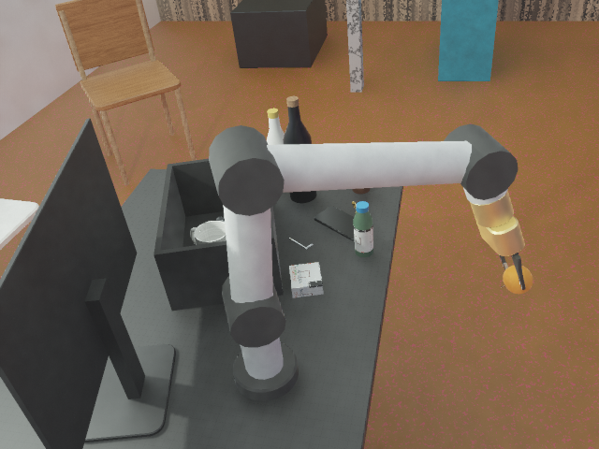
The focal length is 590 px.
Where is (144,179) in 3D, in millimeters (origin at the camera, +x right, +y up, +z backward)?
(-485, 142, -1840)

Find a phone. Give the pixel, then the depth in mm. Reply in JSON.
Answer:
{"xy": [337, 222], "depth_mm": 1552}

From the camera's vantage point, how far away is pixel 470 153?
1.01 metres

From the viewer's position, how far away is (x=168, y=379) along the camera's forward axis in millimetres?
1188

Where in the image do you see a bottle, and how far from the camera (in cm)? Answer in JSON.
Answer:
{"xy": [363, 230], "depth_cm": 139.1}

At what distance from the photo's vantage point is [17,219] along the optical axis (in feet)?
6.88

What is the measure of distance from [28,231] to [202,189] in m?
0.78

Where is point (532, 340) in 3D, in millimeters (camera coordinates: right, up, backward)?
(799, -397, -2020)

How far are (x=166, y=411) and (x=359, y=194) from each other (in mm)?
812

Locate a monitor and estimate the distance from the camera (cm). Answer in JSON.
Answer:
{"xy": [79, 315], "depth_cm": 97.1}

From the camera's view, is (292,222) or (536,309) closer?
(292,222)

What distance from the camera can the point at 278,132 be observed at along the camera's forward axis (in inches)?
64.44

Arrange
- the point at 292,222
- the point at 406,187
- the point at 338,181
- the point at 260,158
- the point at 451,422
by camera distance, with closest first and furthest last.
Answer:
the point at 260,158 < the point at 338,181 < the point at 292,222 < the point at 451,422 < the point at 406,187

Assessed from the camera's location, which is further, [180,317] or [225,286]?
[180,317]

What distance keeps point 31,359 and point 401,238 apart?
1.90 meters

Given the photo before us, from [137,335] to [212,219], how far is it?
43.0cm

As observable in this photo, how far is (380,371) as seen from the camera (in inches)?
77.81

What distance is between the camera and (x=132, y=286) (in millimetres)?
1440

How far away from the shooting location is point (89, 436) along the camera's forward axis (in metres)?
1.10

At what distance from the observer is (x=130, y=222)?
166.1 cm

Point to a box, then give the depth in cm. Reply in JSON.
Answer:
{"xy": [306, 280], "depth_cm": 135.2}
